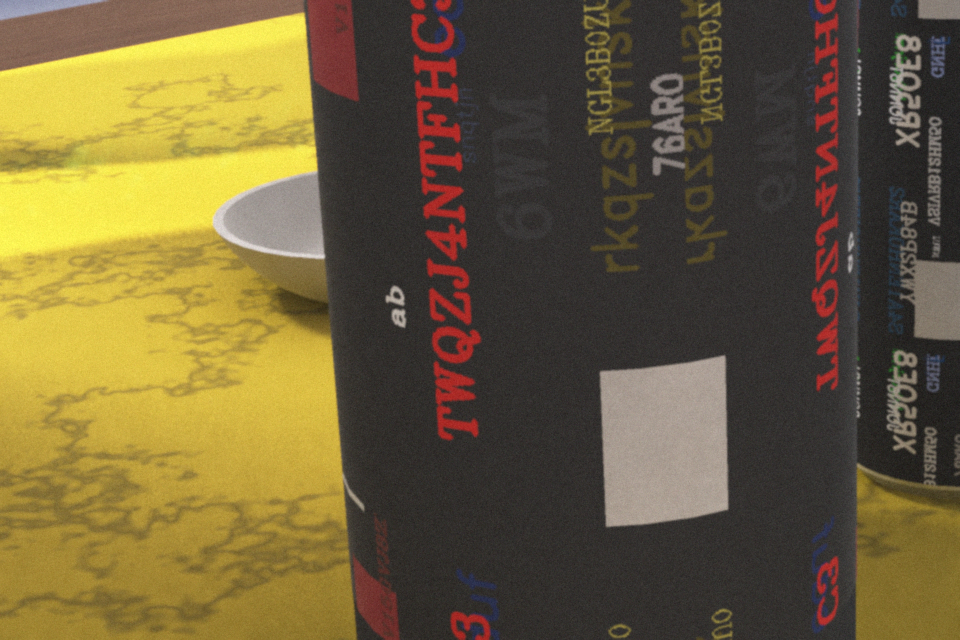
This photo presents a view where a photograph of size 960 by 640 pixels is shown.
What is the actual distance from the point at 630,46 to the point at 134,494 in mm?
253

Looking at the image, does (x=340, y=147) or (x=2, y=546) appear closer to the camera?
(x=340, y=147)

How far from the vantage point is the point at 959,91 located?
1.523 feet

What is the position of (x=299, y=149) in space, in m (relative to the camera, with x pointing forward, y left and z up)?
(0.818, 0.067, 0.063)

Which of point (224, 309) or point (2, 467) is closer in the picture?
point (2, 467)

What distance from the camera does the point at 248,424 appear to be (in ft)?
1.857

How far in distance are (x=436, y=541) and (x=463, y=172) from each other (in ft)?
0.204

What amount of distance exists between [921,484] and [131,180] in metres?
0.380

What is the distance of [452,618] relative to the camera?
0.351 meters

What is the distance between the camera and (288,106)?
2.892 ft

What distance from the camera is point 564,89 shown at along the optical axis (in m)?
0.314

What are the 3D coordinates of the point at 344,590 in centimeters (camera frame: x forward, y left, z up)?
(47.4, 2.9, -5.8)

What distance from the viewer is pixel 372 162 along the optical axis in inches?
13.12

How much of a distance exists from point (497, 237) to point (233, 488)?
220 mm

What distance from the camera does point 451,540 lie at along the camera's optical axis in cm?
34.6

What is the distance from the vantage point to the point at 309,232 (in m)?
0.690

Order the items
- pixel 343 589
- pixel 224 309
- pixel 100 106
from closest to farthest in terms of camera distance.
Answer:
pixel 343 589, pixel 224 309, pixel 100 106

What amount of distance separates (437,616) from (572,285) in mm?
63

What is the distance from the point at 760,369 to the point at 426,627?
69 millimetres

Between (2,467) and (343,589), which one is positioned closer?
(343,589)

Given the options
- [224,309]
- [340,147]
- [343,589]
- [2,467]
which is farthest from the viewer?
[224,309]

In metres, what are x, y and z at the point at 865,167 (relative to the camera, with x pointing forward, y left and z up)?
(0.483, -0.084, 0.033)

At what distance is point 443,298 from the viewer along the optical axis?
332 millimetres
